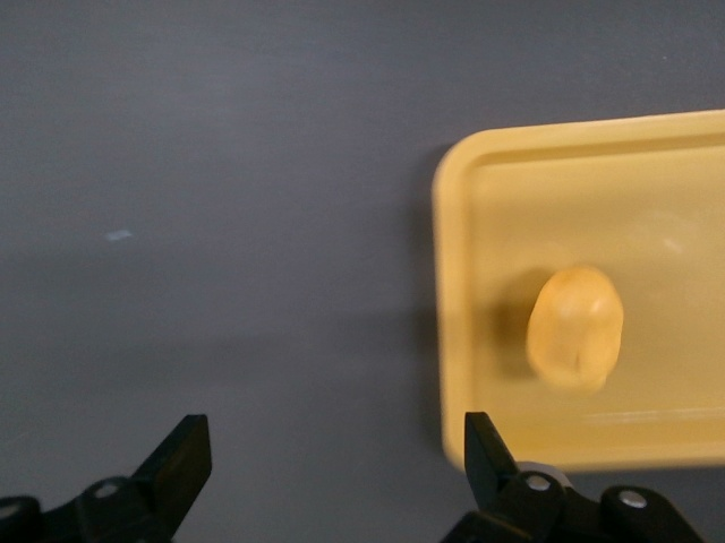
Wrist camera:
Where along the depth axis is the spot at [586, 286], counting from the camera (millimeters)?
Looking through the camera, the spot at [586, 286] is about 303 mm away.
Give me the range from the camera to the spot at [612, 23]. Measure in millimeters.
The range from the camera to the spot at [612, 23] is 280 mm.
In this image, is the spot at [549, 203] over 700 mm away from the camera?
No.
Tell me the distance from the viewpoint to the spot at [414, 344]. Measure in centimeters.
The distance from the camera to the spot at [414, 344] is 34.9 cm.
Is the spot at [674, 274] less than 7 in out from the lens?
No.
